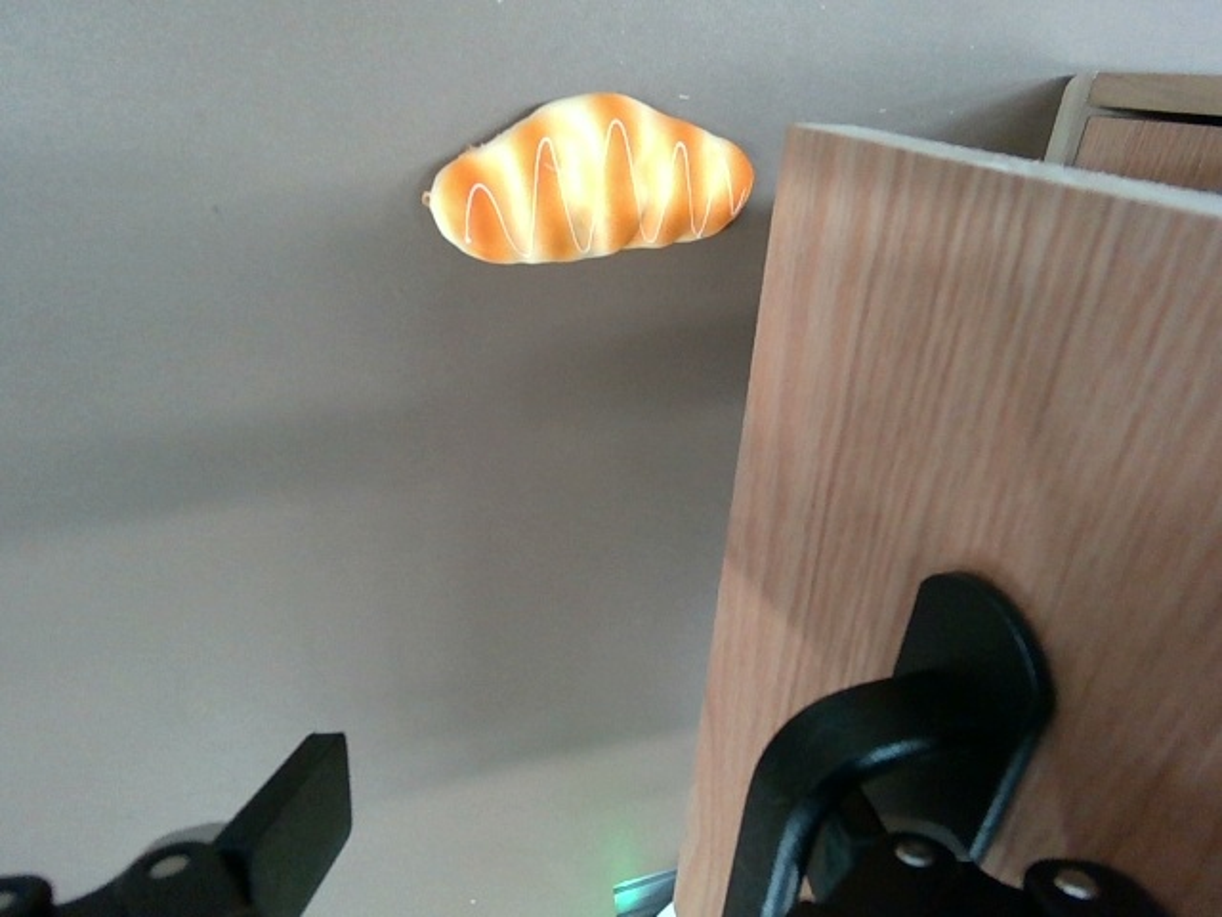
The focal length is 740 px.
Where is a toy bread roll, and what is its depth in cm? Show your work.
Pixel: (587, 178)
Edges: (422, 203), (743, 152)
Size in pixels = √((743 - 422)² + (203 - 152)²) = 325 px
Actual size ≈ 13.4 cm
Depth = focal length · actual size / size in pixels = 740 · 13.4 / 325 = 30.5 cm
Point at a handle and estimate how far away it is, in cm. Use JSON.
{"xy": [978, 650], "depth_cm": 12.9}
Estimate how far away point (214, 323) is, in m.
0.308
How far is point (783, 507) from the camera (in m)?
0.197
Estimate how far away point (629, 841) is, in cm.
56.5
